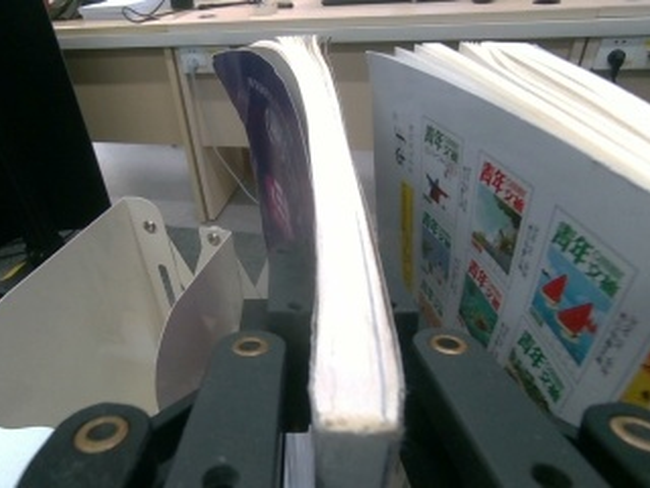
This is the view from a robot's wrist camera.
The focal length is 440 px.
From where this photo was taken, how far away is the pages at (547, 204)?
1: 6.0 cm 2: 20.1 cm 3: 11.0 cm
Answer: 3
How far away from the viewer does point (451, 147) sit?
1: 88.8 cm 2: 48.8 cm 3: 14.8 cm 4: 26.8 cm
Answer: 3
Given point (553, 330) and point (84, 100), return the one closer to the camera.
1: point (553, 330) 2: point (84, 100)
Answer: 1
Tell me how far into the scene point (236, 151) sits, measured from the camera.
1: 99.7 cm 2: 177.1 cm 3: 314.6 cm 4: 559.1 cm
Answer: 2
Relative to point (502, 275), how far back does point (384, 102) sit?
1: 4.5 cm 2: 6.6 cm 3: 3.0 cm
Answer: 1
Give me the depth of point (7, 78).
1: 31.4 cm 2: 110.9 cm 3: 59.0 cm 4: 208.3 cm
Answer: 2
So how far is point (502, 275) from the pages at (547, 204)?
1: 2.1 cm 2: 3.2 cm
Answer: 2
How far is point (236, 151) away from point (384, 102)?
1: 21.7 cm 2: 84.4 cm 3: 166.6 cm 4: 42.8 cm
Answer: 3
